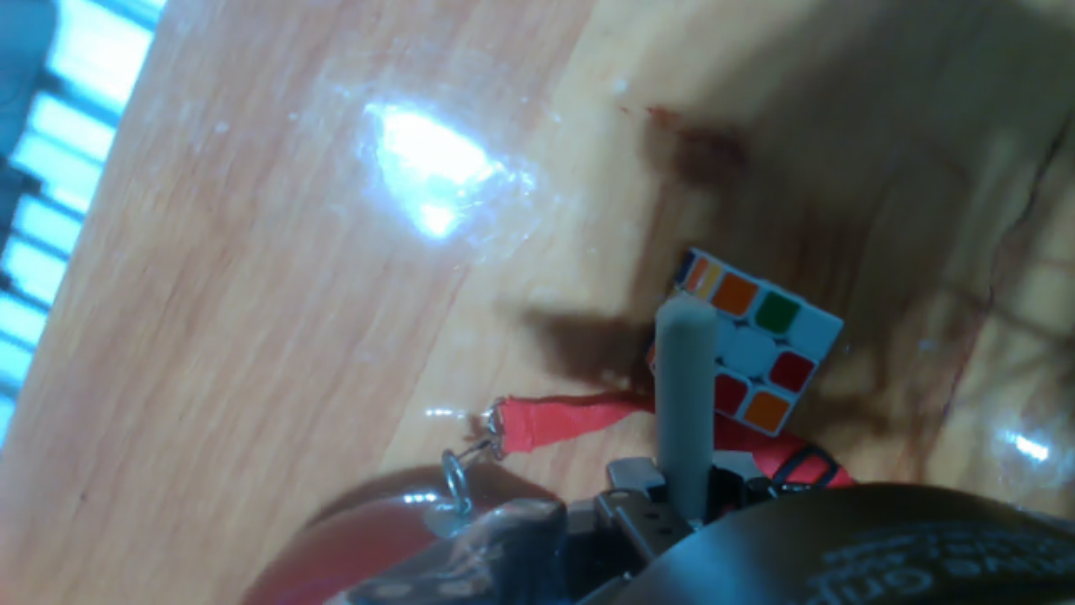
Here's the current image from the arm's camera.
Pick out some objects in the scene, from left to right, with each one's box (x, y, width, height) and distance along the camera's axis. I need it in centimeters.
1. red lanyard: [494, 393, 361, 94]; 36.1 cm
2. rubik's cube: [672, 249, 171, 188]; 30.2 cm

